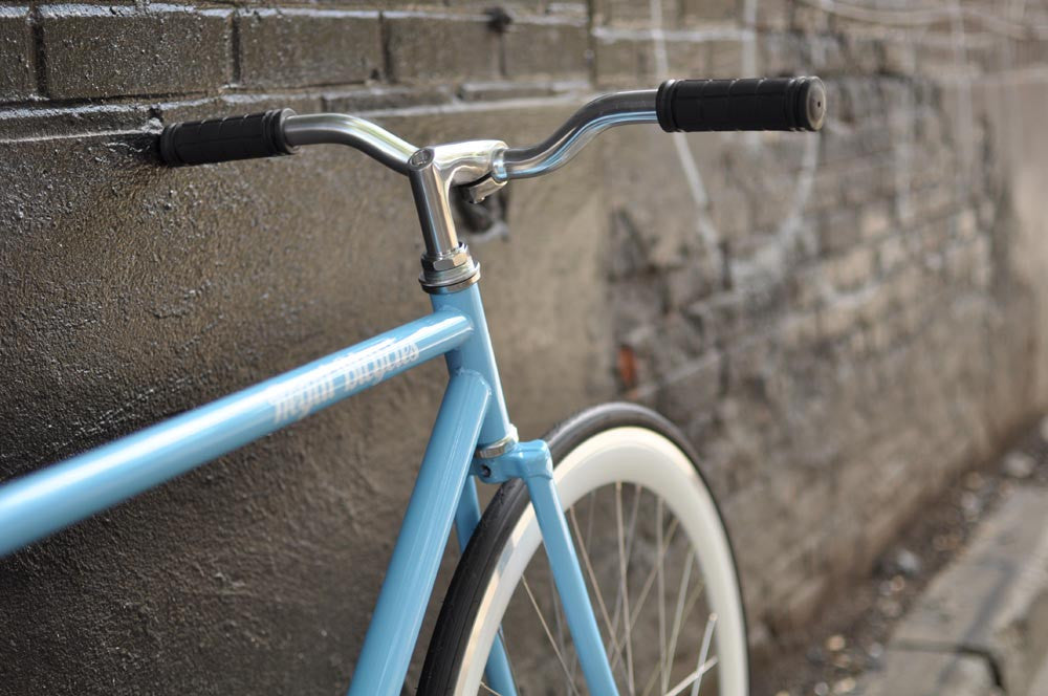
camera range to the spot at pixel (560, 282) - 2.11 m.
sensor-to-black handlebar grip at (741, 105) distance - 1.34 m.
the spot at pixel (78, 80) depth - 1.44 m.
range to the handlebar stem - 1.38 m.
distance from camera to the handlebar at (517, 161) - 1.42 m.
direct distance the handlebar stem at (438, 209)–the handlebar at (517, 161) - 0.09 m.
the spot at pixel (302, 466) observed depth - 1.70 m.
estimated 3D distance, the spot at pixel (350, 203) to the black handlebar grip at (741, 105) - 0.54 m.
